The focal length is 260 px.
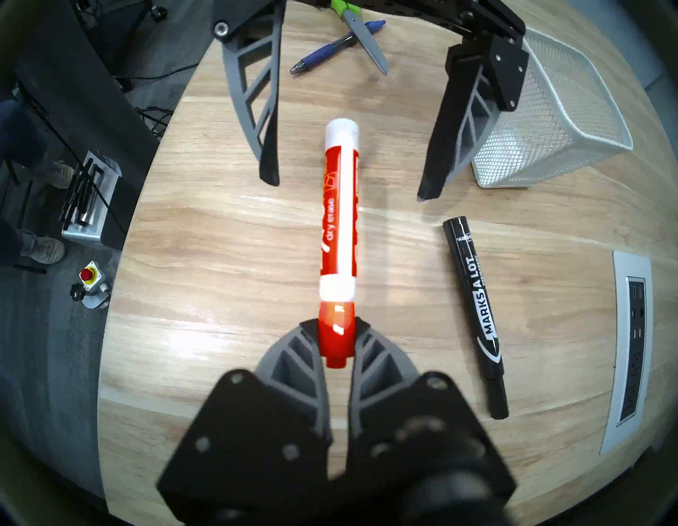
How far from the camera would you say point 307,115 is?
22.4 cm

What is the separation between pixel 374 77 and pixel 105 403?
1.228 feet

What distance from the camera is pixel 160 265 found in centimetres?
18.5

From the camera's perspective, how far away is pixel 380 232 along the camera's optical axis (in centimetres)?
20.9

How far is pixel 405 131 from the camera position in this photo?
0.232 metres

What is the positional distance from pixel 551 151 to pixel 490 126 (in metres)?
0.066

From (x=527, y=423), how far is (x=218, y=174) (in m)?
0.344

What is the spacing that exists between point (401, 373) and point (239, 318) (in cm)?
14.2

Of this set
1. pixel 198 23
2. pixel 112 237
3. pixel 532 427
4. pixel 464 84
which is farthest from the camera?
pixel 198 23

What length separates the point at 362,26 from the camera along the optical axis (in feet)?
0.778

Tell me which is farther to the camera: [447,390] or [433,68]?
[433,68]

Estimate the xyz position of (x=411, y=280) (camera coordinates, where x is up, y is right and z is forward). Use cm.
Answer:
(-1.9, 6.1, 20.4)

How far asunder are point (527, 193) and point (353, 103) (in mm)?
192

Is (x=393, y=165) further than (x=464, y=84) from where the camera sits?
Yes

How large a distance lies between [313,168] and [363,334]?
0.509 ft

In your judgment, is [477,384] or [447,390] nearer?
[447,390]

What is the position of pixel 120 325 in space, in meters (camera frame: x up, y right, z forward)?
(-0.052, -0.163, 0.173)

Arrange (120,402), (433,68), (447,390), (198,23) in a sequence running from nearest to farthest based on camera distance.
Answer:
(447,390), (120,402), (433,68), (198,23)

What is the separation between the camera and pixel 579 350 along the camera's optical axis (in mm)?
210

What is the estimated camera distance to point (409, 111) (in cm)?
23.8

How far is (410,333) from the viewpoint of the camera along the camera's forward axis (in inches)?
7.72

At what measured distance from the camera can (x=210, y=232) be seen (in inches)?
7.65

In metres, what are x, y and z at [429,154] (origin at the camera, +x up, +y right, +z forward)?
(0.057, 0.053, 0.141)
